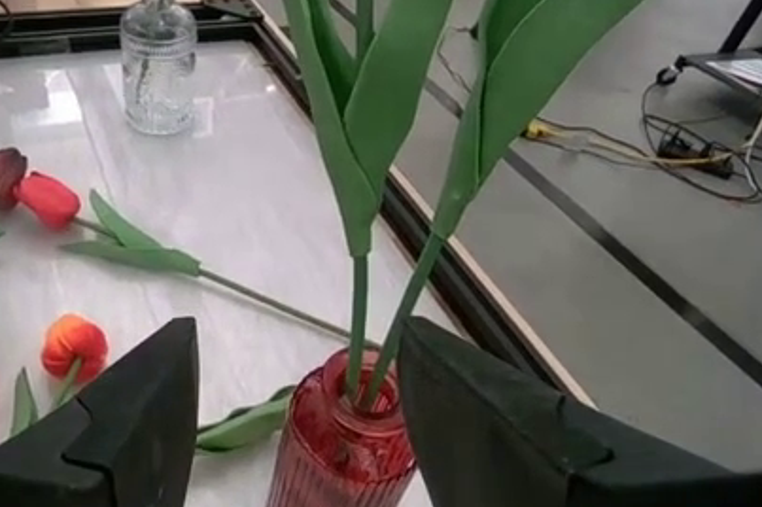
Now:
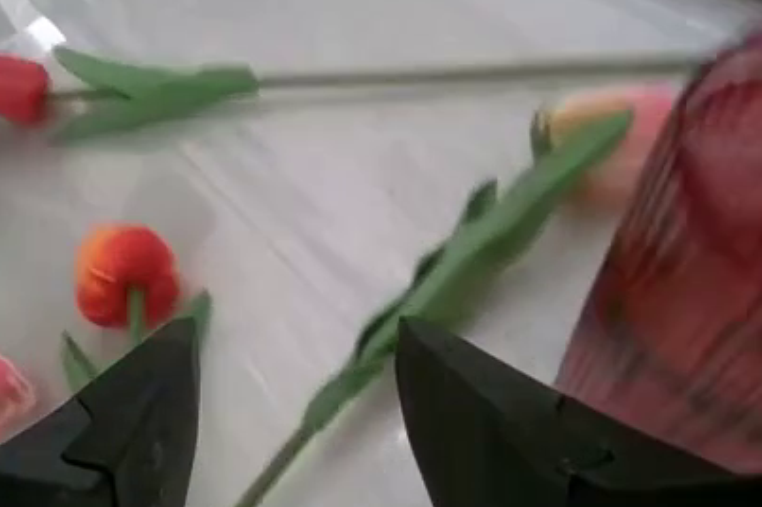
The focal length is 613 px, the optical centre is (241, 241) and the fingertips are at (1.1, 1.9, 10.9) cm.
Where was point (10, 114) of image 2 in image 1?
[44, 219]
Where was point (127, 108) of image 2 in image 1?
[118, 251]
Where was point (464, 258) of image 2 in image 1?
[256, 416]
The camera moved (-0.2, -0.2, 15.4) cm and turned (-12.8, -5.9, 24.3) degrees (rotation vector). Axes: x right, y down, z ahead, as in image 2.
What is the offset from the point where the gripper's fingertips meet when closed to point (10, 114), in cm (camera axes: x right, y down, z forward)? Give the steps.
Match in image 1: (44, 219)
Lens distortion: small
Without the rotation = (44, 219) rotated by (12.8, 5.9, -24.3) degrees = (87, 156)
Parallax in x = 87 − 10 = 77 px
Pixels from centre = 87 − 241 = -154 px
Depth = (focal length × move right − pixels from centre × move ahead) / parallax = (613 × (-0.2) − (-154) × 15.4) / 77 = (-122.6 − (-2371.6)) / 77 = 2249 / 77 = 29.2 cm
Right of the camera = (x − centre x) × depth / focal length = (10 − 241) × 29.2 / 613 = -11.0 cm
Down from the camera = (y − centre y) × depth / focal length = (114 − 241) × 29.2 / 613 = -6.0 cm
From the fingertips = (right, down, depth) − fingertips = (-11.0, -6.0, 29.2) − (1.1, 1.9, 10.9) = (-12.1, -7.9, 18.3) cm
Would closing now pinch that exact spot? no
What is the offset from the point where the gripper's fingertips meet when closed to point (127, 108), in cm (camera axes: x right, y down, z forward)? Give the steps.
Match in image 1: (118, 251)
Lens distortion: small
Without the rotation = (118, 251) rotated by (12.8, 5.9, -24.3) degrees = (166, 154)
Parallax in y = 154 − 108 = 46 px
Pixels from centre = 154 − 241 = -87 px
Depth = (focal length × move down − pixels from centre × move ahead) / parallax = (613 × (-0.2) − (-87) × 15.4) / 46 = (-122.6 − (-1339.8)) / 46 = 1217.2 / 46 = 26.5 cm
Right of the camera = (x − centre x) × depth / focal length = (127 − 241) × 26.5 / 613 = -4.9 cm
Down from the camera = (y − centre y) × depth / focal length = (108 − 241) × 26.5 / 613 = -5.7 cm
From the fingertips = (right, down, depth) − fingertips = (-4.9, -5.7, 26.5) − (1.1, 1.9, 10.9) = (-6.0, -7.6, 15.6) cm
Would closing now pinch that exact spot? no
